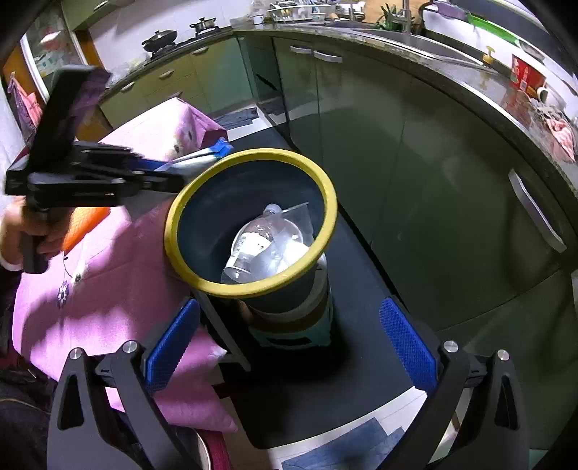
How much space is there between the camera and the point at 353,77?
43.7cm

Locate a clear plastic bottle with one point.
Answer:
(252, 246)

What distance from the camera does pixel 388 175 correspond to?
20.77 inches

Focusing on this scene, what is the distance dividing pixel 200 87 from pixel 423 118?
5.980ft

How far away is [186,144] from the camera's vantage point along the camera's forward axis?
0.375 metres

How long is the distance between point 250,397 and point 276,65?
4.865 ft

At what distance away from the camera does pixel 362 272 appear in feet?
2.929

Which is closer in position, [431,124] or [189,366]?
[189,366]

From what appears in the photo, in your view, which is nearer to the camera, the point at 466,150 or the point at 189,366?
the point at 189,366

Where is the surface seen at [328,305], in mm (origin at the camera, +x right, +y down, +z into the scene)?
(115, 187, 597)

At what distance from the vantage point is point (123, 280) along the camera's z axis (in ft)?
0.636

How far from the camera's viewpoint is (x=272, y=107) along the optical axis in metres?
1.337

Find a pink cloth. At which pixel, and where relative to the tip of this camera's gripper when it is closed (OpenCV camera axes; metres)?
[108, 289], offset (-0.207, 0.023, 0.061)

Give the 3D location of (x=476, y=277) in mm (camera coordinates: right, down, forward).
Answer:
(385, 78, 326)

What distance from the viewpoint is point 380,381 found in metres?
0.655

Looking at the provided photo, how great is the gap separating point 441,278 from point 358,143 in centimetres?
44.5

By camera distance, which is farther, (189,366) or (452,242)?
(452,242)

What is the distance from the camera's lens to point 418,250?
0.525m

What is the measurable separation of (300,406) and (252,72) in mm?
2002
